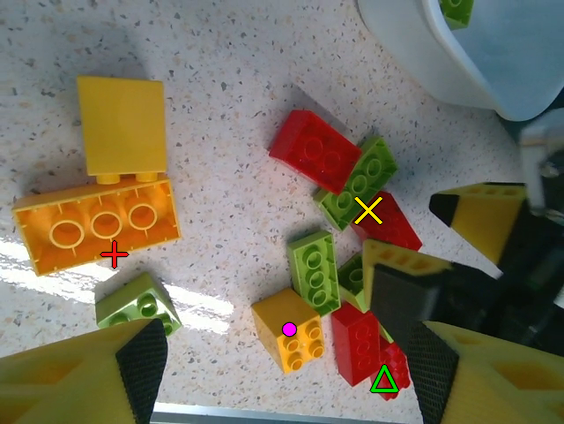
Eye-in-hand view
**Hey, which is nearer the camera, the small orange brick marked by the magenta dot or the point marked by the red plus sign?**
point marked by the red plus sign

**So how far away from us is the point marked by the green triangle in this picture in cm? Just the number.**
30.7

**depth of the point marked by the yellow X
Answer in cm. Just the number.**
24.1

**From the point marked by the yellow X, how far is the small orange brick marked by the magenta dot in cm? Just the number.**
9.7

